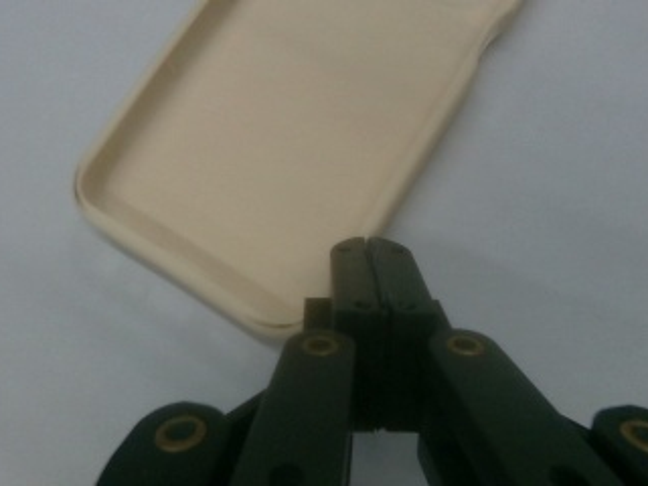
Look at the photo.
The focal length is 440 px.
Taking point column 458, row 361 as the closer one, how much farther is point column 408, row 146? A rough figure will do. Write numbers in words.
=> Five centimetres
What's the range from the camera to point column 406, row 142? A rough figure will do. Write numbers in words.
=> Twelve centimetres
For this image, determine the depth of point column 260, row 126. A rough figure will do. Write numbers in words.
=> Thirteen centimetres
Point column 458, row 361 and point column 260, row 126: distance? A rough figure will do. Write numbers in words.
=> Nine centimetres
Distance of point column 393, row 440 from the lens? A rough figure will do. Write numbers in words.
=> Ten centimetres
